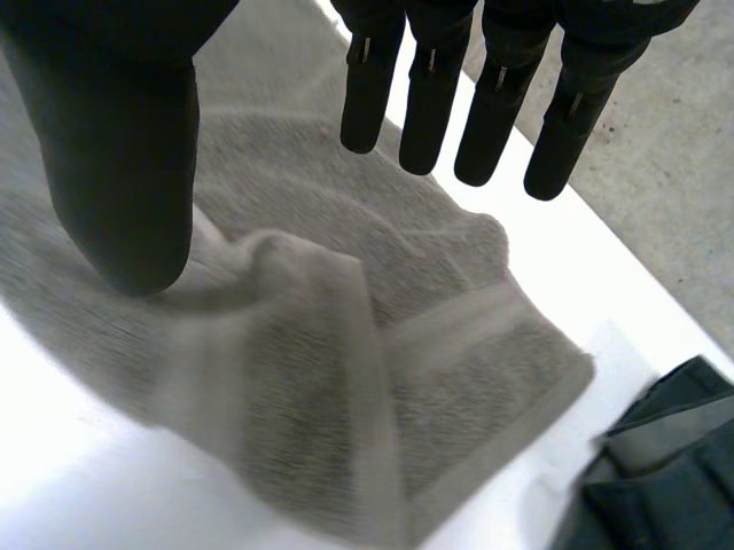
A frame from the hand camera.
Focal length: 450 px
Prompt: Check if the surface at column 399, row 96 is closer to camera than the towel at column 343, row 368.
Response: Nope.

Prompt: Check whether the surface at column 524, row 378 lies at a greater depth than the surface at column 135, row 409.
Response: Yep.

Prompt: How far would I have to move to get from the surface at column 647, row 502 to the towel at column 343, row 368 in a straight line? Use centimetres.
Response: 16.3

